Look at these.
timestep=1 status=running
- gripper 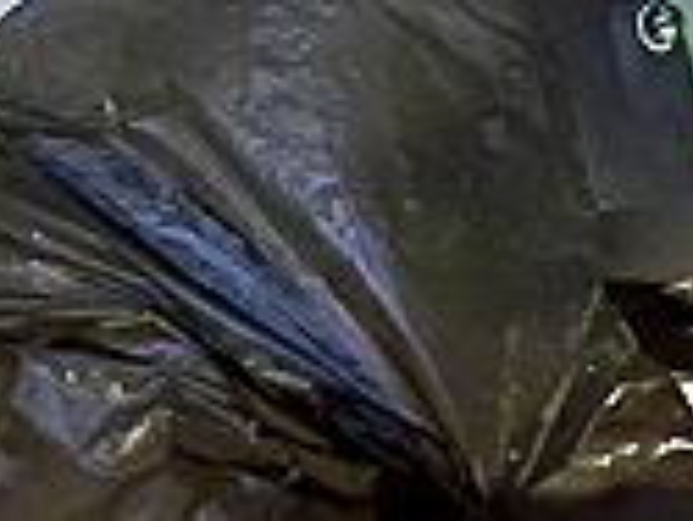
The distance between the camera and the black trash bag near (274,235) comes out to 12 cm.
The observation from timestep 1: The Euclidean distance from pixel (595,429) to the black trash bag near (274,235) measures 10 cm.
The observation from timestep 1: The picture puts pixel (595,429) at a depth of 13 cm.
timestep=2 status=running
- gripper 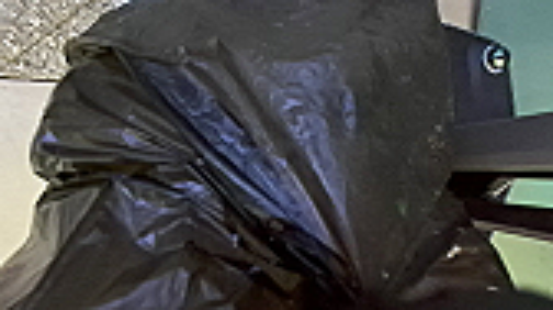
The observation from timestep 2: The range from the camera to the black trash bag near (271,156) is 12 cm.
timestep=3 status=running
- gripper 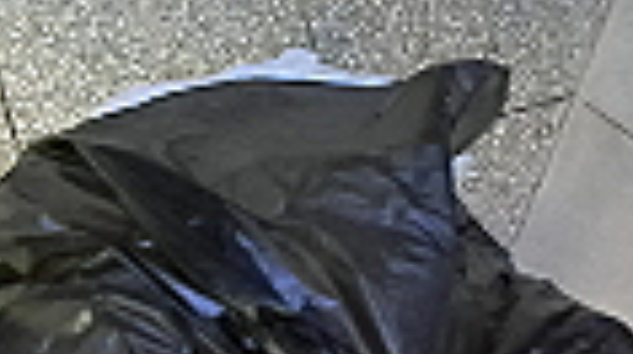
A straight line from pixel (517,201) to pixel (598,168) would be 22 cm long.
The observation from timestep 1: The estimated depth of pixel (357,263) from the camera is 12 cm.
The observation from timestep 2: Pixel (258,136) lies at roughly 12 cm from the camera.
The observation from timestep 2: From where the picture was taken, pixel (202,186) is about 13 cm away.
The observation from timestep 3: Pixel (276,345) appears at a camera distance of 13 cm.
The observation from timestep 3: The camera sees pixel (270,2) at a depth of 90 cm.
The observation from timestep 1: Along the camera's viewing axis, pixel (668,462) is 13 cm out.
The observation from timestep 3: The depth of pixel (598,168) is 111 cm.
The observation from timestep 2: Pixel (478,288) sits 14 cm from the camera.
